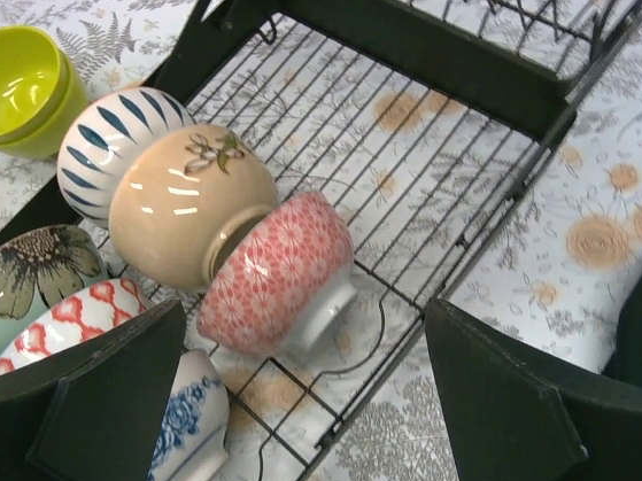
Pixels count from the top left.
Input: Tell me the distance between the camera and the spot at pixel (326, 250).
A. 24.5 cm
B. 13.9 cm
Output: A. 24.5 cm
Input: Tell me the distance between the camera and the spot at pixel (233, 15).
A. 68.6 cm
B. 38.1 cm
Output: B. 38.1 cm
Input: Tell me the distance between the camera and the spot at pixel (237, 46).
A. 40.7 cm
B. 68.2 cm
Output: A. 40.7 cm
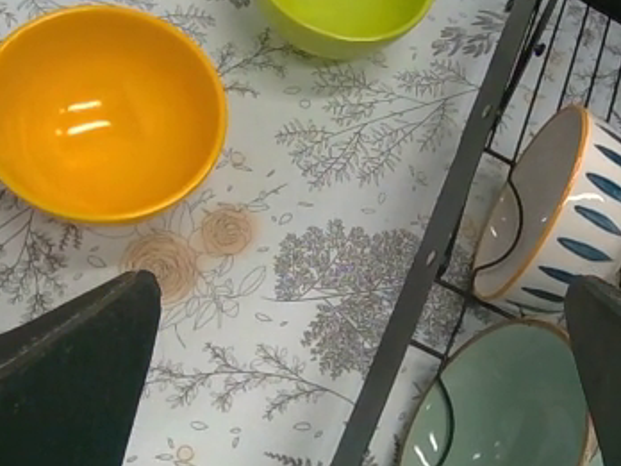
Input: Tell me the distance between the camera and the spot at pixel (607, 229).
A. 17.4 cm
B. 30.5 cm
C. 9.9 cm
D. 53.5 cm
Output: B. 30.5 cm
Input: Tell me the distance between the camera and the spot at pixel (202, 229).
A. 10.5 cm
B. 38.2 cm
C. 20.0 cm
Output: B. 38.2 cm
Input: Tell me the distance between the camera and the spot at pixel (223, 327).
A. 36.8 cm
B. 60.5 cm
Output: A. 36.8 cm
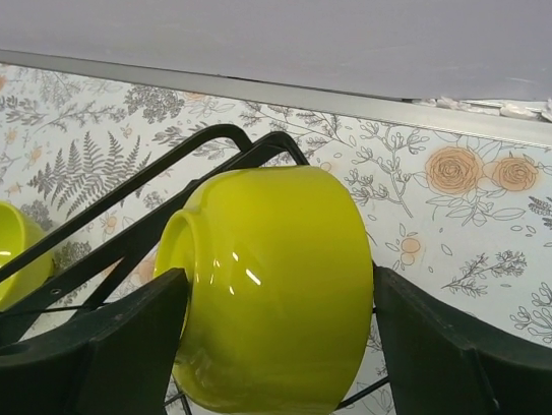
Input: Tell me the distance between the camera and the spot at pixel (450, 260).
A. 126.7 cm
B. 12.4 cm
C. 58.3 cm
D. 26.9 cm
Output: D. 26.9 cm
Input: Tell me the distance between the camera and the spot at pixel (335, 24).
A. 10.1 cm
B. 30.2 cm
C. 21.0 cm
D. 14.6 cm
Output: B. 30.2 cm
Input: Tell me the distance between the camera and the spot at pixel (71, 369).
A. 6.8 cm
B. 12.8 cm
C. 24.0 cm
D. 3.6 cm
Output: A. 6.8 cm
